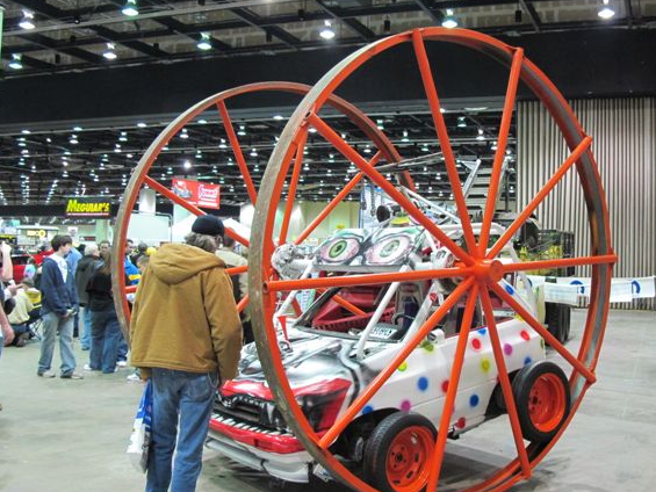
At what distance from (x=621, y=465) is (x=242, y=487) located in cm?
301

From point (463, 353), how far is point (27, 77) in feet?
67.7

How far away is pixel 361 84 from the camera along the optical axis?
1813 cm

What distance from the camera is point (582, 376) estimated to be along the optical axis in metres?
5.40

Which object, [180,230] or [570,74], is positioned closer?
[570,74]

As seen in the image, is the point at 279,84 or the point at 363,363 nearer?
the point at 363,363

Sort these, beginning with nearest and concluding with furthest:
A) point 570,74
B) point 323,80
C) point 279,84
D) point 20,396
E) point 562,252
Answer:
point 323,80 < point 279,84 < point 20,396 < point 562,252 < point 570,74

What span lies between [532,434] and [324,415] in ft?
6.09

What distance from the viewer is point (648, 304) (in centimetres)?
1894

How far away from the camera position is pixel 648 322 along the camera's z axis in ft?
52.9

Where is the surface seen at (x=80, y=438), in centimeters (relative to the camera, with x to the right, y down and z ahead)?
(-223, 174, 632)

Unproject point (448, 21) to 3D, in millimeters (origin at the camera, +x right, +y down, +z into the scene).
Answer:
(2842, -5281, 15804)

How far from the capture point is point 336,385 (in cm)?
424

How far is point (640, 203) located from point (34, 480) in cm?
1694

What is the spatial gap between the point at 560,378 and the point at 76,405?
17.0ft

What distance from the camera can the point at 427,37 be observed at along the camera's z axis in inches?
175

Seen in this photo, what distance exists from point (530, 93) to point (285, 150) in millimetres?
16527

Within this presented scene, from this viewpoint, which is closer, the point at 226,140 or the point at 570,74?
the point at 570,74

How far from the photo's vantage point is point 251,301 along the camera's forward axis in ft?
11.7

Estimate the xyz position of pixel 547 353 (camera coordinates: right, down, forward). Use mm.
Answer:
(3607, 1766, 10974)

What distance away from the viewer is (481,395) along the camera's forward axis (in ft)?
16.4

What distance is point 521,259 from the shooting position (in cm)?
1146

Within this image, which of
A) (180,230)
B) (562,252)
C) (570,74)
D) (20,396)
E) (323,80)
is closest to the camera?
(323,80)
